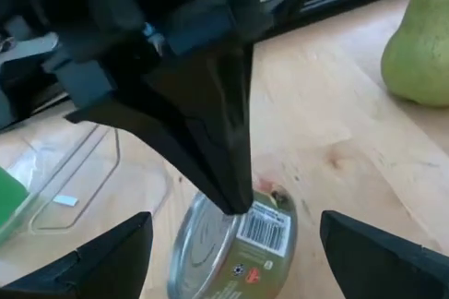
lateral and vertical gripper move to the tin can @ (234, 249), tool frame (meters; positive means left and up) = [-0.001, -0.022]
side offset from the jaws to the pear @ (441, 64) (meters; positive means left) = -0.153
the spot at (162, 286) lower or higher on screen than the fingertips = lower
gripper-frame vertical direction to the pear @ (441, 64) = up
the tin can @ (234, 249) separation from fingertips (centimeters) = 2.6
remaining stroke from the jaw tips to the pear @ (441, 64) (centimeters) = 12.4
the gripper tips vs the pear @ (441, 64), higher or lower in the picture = lower
